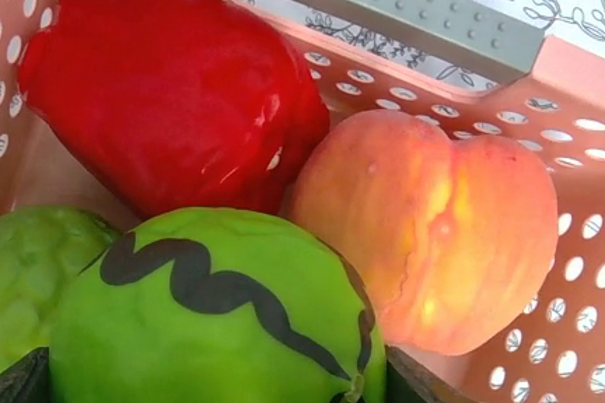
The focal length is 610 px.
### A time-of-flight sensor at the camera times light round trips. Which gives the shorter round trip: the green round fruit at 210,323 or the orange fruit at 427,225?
the green round fruit

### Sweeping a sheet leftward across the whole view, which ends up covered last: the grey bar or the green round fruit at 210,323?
the green round fruit

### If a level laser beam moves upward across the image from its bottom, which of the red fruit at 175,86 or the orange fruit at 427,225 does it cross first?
the orange fruit

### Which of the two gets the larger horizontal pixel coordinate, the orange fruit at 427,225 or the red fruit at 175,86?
the orange fruit

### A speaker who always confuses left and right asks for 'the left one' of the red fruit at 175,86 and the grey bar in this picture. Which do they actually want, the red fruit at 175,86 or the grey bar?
the grey bar

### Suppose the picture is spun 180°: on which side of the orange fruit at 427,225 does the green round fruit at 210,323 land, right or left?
right

